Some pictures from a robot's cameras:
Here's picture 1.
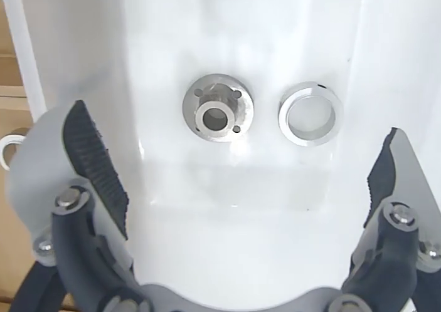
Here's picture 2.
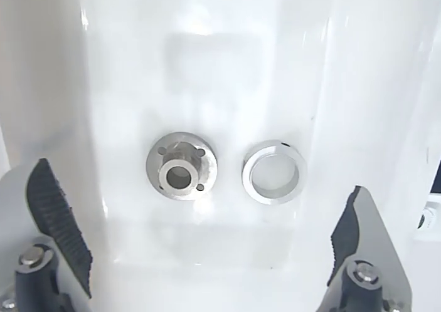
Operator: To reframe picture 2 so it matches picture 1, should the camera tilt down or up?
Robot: Down
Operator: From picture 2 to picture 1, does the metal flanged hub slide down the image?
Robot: No
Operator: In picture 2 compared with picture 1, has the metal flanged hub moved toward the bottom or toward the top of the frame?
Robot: Toward the bottom
